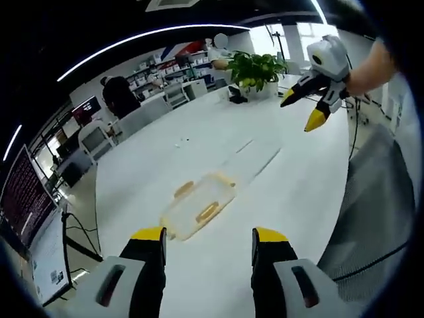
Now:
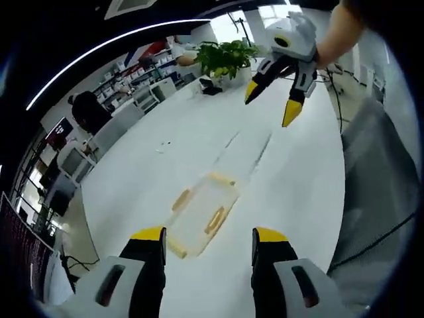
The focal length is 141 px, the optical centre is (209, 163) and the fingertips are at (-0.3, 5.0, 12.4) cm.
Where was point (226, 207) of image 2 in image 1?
[221, 203]
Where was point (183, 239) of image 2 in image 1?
[176, 223]
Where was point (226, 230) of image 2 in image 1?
[217, 222]
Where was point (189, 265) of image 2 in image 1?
[177, 248]
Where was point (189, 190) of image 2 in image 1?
[193, 182]
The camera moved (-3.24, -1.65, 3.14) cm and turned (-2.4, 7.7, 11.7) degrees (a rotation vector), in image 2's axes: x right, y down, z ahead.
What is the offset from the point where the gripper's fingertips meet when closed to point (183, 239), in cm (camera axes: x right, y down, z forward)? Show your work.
In image 1: (176, 223)
Lens distortion: too large to triangulate
Depth ~ 26.4 cm
Right of the camera ~ -5.6 cm
Down from the camera ~ 16.1 cm
Offset = (right, down, depth) - fingertips = (-5.6, 16.1, 26.4) - (-0.3, 5.0, 12.4) = (-5.3, 11.1, 14.0) cm
Between the fingers? no
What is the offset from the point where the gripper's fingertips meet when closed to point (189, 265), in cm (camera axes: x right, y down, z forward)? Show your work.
In image 1: (177, 248)
Lens distortion: too large to triangulate
Depth ~ 22.1 cm
Right of the camera ~ -3.9 cm
Down from the camera ~ 19.9 cm
Offset = (right, down, depth) - fingertips = (-3.9, 19.9, 22.1) - (-0.3, 5.0, 12.4) = (-3.6, 14.9, 9.7) cm
Between the fingers? no
